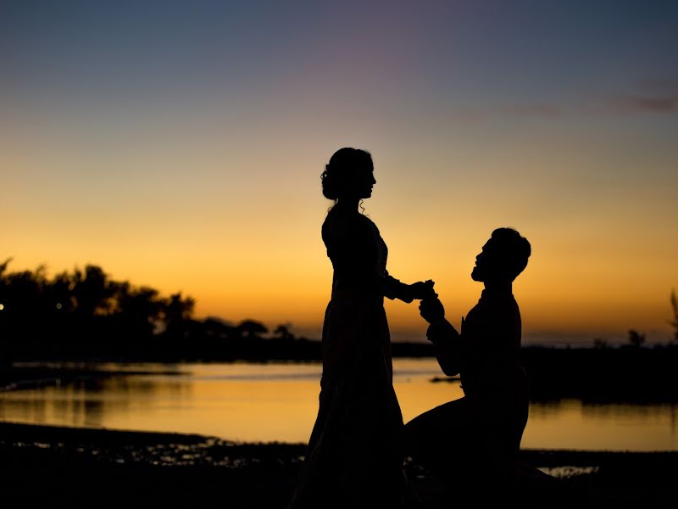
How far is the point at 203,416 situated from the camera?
3029 cm

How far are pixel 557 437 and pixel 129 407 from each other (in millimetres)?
17158

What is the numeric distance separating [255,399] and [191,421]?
1000 cm

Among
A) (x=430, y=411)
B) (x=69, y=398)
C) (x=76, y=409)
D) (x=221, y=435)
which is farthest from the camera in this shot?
(x=69, y=398)

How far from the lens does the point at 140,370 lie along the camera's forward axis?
72017 millimetres

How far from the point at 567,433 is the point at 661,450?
13.1 feet

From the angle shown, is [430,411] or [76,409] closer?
[430,411]

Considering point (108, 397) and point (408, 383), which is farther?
point (408, 383)

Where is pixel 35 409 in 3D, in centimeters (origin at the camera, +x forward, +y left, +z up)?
(3140, 1135, -578)

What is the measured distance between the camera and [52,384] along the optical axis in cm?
4730

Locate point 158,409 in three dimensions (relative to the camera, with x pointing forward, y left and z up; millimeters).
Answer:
(33007, 7074, -6077)

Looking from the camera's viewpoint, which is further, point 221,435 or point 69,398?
point 69,398

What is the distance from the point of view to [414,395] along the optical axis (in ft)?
132

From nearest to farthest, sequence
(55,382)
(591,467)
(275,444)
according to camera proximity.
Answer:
(591,467) → (275,444) → (55,382)

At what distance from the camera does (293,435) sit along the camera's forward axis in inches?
947

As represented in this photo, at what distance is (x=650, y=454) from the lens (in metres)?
17.8

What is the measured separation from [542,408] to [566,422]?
5806mm

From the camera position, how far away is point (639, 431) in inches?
1056

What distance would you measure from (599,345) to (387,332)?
248ft

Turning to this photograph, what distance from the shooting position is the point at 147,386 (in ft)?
159

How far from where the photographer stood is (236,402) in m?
36.9

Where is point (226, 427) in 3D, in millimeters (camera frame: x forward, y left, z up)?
(26316, 3517, -5429)

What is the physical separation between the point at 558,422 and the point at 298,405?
35.3 feet
